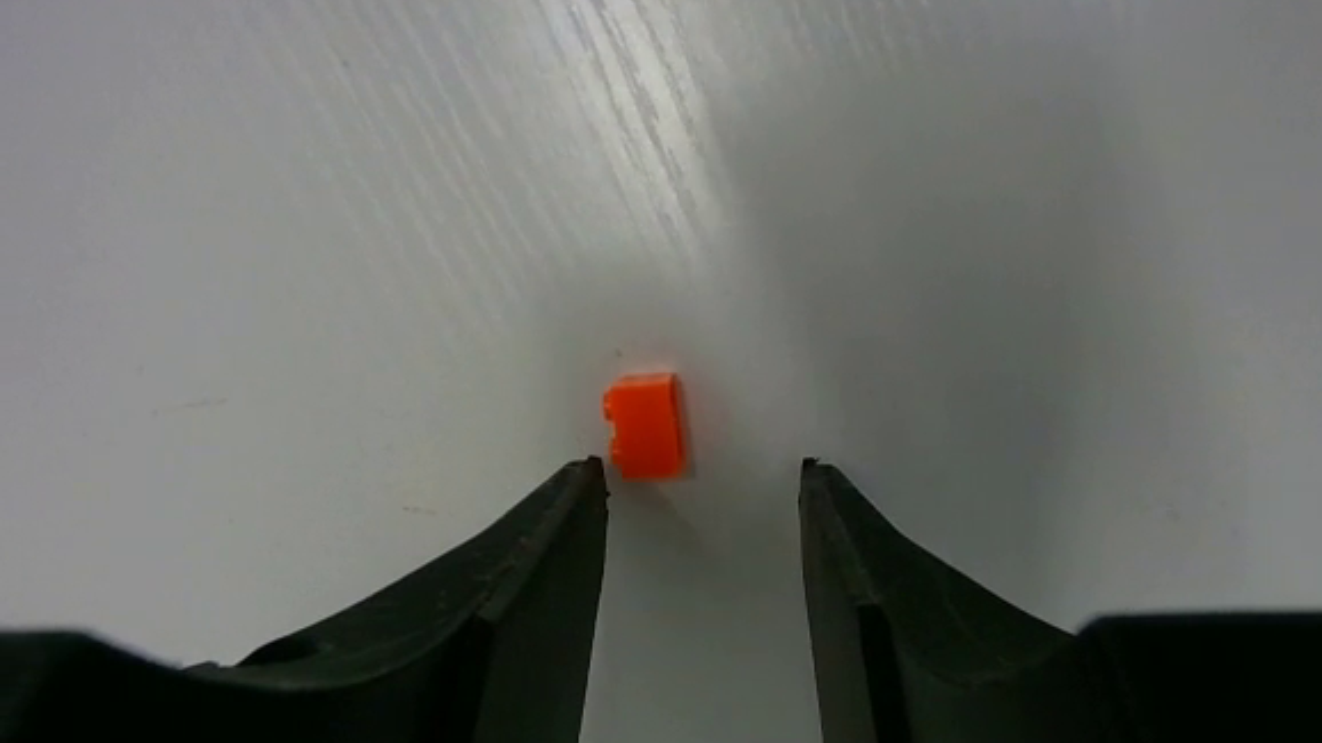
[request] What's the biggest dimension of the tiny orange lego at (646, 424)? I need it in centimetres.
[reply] 1.8 cm
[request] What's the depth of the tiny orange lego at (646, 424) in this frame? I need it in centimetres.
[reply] 14.9 cm
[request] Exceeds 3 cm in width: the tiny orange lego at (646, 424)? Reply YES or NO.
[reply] NO
